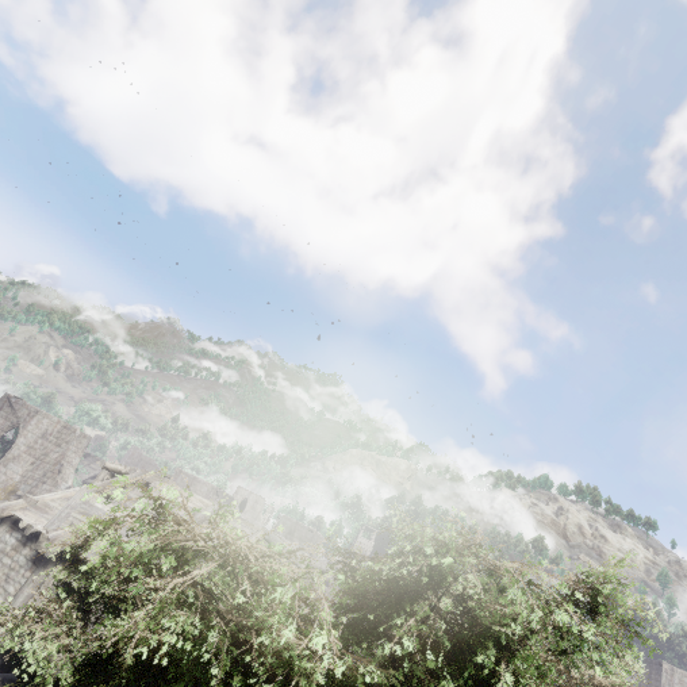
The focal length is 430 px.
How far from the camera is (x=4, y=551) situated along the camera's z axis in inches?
619

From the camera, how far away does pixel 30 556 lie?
15.5 m

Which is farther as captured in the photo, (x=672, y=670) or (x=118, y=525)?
(x=672, y=670)

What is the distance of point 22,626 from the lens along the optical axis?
24.8 ft

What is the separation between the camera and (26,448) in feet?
102

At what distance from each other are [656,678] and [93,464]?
64.2m

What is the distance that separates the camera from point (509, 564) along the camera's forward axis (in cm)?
411

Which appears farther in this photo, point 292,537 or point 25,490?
point 292,537

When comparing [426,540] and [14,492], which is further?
[14,492]

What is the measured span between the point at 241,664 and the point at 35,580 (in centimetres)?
1509

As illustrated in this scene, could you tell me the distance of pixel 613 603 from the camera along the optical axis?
481cm

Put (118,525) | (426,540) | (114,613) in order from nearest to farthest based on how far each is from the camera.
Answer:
(426,540), (114,613), (118,525)

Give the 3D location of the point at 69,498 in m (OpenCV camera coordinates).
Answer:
(-10.82, 6.10, 17.79)

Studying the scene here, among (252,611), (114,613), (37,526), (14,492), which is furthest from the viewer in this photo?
(14,492)

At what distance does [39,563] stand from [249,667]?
14893 millimetres

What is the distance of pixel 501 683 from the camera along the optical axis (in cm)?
397

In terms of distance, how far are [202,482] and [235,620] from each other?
53.6 m

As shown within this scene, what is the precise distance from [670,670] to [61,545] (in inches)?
2024

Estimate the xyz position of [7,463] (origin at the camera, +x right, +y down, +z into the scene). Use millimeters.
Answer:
(-22771, 8066, 30576)

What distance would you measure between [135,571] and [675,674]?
5401 centimetres

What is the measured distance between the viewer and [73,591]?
9.67 metres

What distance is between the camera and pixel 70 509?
665 inches

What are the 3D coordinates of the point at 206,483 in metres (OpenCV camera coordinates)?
(-16.24, 16.60, 52.88)
